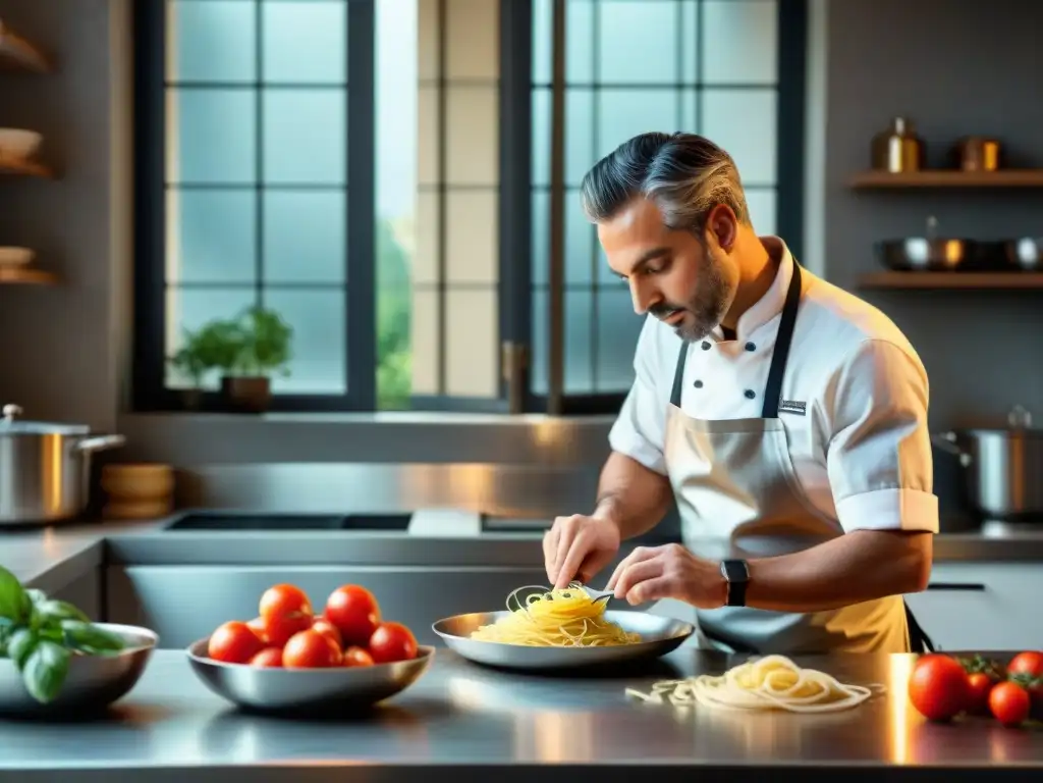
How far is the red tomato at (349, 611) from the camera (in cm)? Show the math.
Opposite edges: (352, 583), (352, 645)
Physical size ≈ 8.3 cm
Size in the image = 645 − 583 = 62 px
Focal length ≈ 1430 px
Distance = focal length × physical size ÷ size in the image = 1430 × 8.3 ÷ 62 = 191.4 cm
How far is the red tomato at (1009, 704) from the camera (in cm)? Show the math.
Opposite edges: (1009, 680), (1009, 727)
Physical size ≈ 5.9 cm
Size in the image = 727 − 680 = 47 px
Distance = focal length × physical size ÷ size in the image = 1430 × 5.9 ÷ 47 = 179.5 cm
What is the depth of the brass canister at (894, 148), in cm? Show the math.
Opposite edges: (897, 116), (897, 173)
Physical size ≈ 16.7 cm
Size in the image = 173 − 116 = 57 px
Distance = focal length × physical size ÷ size in the image = 1430 × 16.7 ÷ 57 = 419.0 cm
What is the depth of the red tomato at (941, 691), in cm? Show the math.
Opposite edges: (938, 653), (938, 722)
Physical size ≈ 8.7 cm
Size in the image = 722 − 653 = 69 px
Distance = focal length × physical size ÷ size in the image = 1430 × 8.7 ÷ 69 = 180.3 cm
